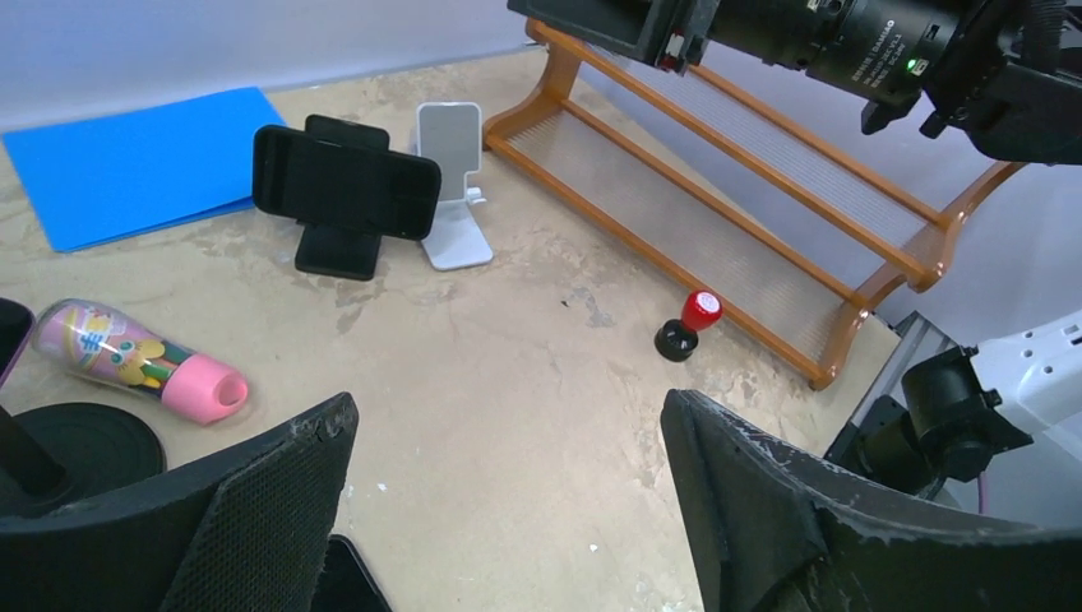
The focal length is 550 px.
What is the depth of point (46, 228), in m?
0.441
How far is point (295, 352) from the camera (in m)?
0.442
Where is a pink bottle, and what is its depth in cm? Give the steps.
Pixel: (88, 337)
Edge pixels: (130, 388), (152, 332)
Apparent size = √((152 − 130)² + (388 − 332)²) = 60 px
Physical size ≈ 3.9 cm
Depth = focal length × physical size / apparent size = 550 × 3.9 / 60 = 35.8 cm
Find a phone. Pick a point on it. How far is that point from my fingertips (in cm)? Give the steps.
Where the fingertips would meet: at (520, 404), depth ≈ 14.8 cm
Phone: at (324, 181), depth ≈ 45.7 cm
Forward = object depth − fingertip depth = 45.7 − 14.8 = 30.9 cm
Right of the fingertips ≈ -18.0 cm
Down from the fingertips ≈ -13.3 cm
Total distance = √(forward² + right² + down²) = √(30.9² + (-18.0)² + (-13.3)²) = 38.2 cm
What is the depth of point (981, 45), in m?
0.244
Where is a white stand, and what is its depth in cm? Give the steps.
Pixel: (448, 120)
Edge pixels: (445, 103), (459, 268)
Apparent size = √((459 − 445)² + (268 − 103)²) = 166 px
Physical size ≈ 15.6 cm
Depth = focal length × physical size / apparent size = 550 × 15.6 / 166 = 51.7 cm
